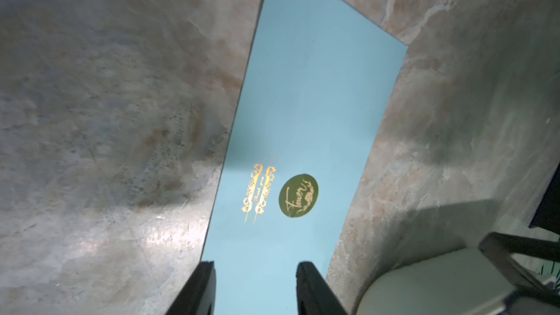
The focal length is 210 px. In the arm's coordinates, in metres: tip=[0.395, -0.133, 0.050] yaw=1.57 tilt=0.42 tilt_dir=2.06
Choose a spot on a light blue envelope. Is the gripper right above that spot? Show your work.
Light blue envelope: pixel (325, 61)
Spot straight below the gripper: (231, 219)
Gap right in the picture ≈ 0.061 m
Gap up in the picture ≈ 0.087 m
Picture right, in the arm's axes = (cos(yaw), sin(yaw)) = (cos(1.57), sin(1.57)) = (0.001, 1.000)
Picture up, in the arm's axes = (-sin(yaw), cos(yaw)) = (-1.000, 0.001)
Move = gap right × picture right + gap up × picture up = 0.061 × (0.001, 1.000) + 0.087 × (-1.000, 0.001) = (-0.087, 0.061) m
New position = tip + move = (0.395, -0.133) + (-0.087, 0.061) = (0.308, -0.072) m
Distance to move = √((-0.087)² + 0.061²) = 0.106 m
Lined up (within 0.02 m)? 0.106 ≥ 0.02, so no
